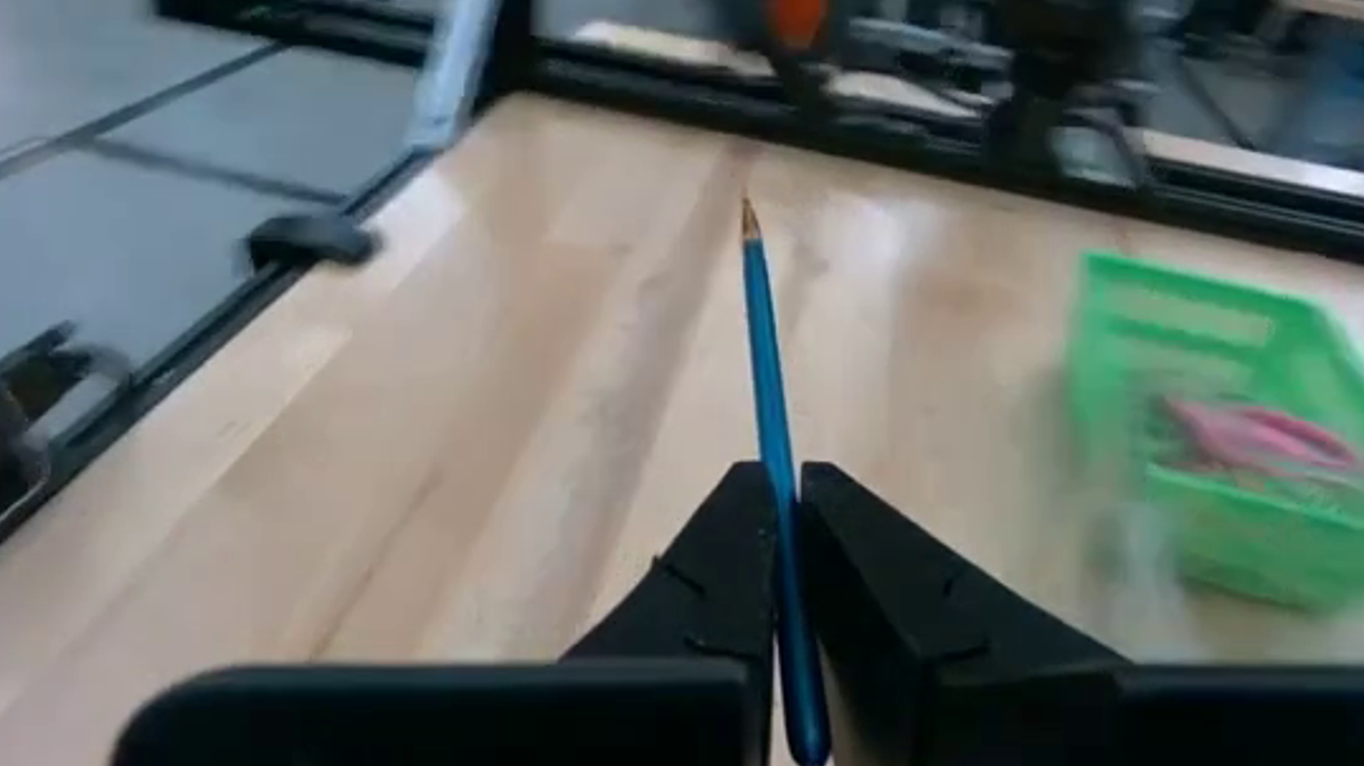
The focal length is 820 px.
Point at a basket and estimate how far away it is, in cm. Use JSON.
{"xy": [1291, 551], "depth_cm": 27.4}
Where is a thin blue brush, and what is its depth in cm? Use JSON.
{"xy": [794, 642], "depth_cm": 8.4}
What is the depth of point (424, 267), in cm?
40.8
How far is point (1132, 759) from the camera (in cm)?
3.6
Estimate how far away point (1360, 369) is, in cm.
33.5
